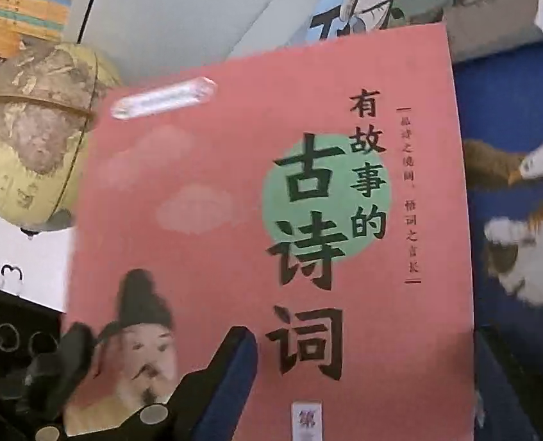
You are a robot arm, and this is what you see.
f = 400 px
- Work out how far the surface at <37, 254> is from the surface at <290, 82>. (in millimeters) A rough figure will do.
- Roughly 1778 mm.
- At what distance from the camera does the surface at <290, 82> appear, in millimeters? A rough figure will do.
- Roughly 150 mm.
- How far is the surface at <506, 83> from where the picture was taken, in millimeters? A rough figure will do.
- Roughly 112 mm.
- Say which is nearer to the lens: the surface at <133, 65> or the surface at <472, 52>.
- The surface at <472, 52>.
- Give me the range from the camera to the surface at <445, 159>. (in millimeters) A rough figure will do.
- Roughly 117 mm.
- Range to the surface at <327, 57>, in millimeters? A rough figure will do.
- Roughly 147 mm.
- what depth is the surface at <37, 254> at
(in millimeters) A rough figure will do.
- Roughly 1553 mm.
